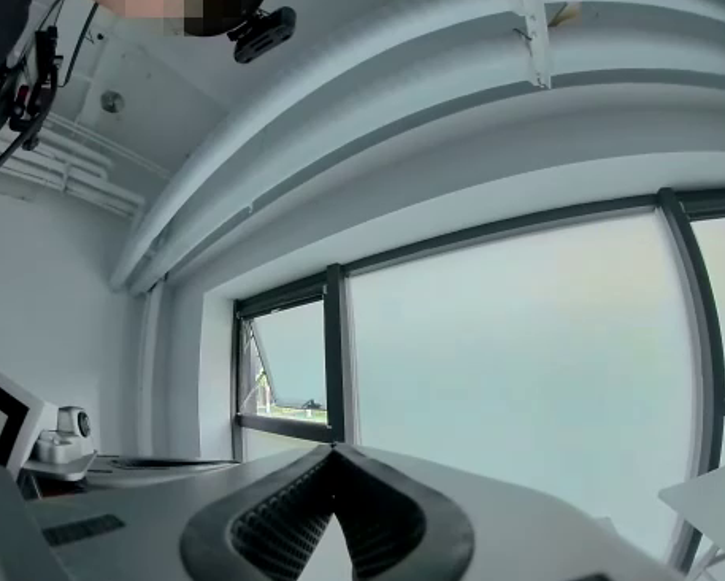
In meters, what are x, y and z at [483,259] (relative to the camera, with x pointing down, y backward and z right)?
(-0.140, -1.002, 0.518)

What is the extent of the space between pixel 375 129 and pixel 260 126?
368 mm

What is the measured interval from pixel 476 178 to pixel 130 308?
2.625 meters

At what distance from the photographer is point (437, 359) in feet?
3.204

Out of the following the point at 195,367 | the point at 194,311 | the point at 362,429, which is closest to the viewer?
the point at 362,429

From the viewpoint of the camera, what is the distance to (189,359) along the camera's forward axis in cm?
130.9

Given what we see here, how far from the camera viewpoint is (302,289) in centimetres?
133.3

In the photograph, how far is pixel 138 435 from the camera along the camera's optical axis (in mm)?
1170

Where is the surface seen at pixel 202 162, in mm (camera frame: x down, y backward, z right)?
(-495, -737, -574)

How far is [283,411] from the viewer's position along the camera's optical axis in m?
1.488

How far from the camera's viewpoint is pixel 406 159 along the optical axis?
89.7 centimetres

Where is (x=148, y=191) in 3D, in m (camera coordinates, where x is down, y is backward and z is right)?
(-1.034, -1.735, -2.002)

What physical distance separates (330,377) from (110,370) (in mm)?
1984

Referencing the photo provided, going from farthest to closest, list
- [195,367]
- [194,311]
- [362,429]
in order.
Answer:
[194,311] > [195,367] > [362,429]

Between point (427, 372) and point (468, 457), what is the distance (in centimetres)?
39.5

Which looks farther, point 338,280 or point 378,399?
point 338,280

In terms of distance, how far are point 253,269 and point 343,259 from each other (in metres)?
0.475

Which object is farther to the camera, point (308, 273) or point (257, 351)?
point (257, 351)

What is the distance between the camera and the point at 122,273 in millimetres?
1300

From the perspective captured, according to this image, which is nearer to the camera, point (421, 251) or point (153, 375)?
point (421, 251)

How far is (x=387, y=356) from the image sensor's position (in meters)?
1.076

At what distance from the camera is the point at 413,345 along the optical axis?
1.039m

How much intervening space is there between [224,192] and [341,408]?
1.097m
